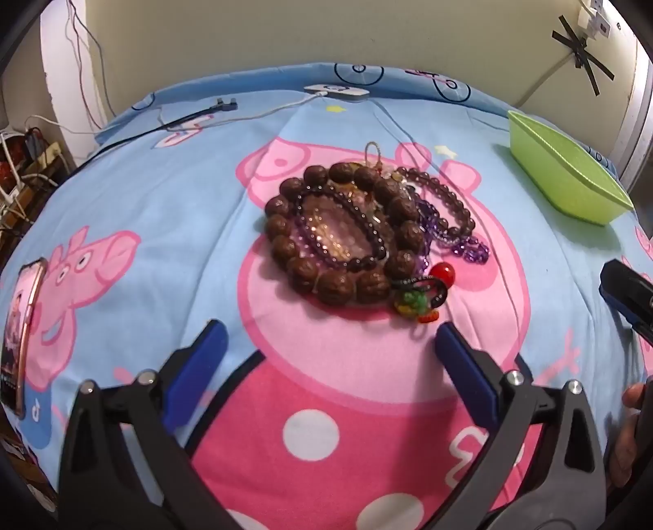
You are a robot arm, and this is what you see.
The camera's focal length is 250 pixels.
Say how far the point at 310,369 is from the point at 175,218. Answer in cm. -> 14.2
Guess how far the point at 531,290 is from the lens. Answer in cm. -> 12.4
Tell me the distance between the camera and the point at 197,253. Answer in cm. -> 13.9
Estimate depth: the point at 175,218. Answer in cm. -> 15.8
Give the depth of the point at 413,135 relative to the camera. Answer in cm. -> 24.2
Judging from the image, how far is the point at 417,182 from the point at 197,253 (cm)? -> 16.6
what's the real distance the point at 440,410 to the point at 413,135
Answer in cm. -> 25.8
Is the gap between the camera and the point at 417,182 smaller than 15 cm? Return a boolean. -> false
